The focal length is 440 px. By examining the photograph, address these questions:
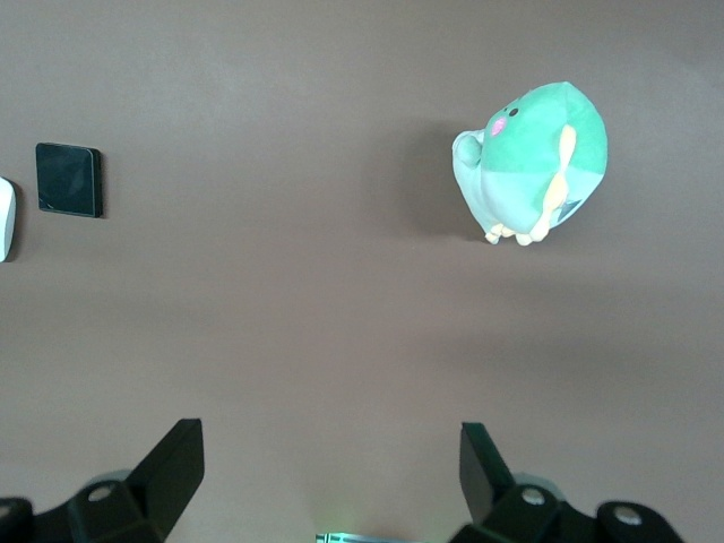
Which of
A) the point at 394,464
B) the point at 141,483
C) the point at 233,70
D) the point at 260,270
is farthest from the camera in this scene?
the point at 394,464

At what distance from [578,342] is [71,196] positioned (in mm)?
672

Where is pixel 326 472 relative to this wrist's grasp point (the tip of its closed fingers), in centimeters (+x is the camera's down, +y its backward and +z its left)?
(23.2, -47.4, 4.6)

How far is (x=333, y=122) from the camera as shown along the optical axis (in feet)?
1.705

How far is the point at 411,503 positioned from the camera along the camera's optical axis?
644 mm

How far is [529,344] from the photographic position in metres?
0.576

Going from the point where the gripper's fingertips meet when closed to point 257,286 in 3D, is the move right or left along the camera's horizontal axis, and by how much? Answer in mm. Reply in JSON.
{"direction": "left", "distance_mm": 130}

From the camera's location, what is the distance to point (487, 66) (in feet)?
1.631

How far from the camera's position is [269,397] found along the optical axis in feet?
2.007

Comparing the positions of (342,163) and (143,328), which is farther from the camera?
(143,328)

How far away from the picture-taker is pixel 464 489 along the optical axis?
0.461 feet

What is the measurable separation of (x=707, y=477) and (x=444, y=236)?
512mm

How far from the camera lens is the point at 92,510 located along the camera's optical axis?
0.101 m

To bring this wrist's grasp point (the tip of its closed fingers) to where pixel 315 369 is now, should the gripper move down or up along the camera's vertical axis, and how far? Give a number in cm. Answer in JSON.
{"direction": "down", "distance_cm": 7.2}

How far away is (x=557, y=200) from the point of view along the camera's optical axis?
0.355 m

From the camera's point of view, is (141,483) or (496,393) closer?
(141,483)

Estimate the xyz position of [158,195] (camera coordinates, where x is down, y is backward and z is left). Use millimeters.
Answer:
(-99, -550, 260)

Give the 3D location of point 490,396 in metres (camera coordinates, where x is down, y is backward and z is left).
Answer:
(0.168, -0.597, -0.171)

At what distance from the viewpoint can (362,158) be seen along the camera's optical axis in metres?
0.528

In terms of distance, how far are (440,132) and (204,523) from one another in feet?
2.184

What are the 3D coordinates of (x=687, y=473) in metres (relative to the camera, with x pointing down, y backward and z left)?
(0.282, -0.611, -0.454)

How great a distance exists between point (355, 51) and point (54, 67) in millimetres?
360

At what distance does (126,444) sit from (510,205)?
2.065ft

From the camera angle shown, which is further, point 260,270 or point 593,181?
point 260,270

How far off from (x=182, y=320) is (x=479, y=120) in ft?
1.503

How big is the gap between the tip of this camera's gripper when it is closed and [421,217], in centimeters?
40.8

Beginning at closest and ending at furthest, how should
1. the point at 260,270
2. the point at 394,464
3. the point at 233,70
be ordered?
the point at 233,70, the point at 260,270, the point at 394,464
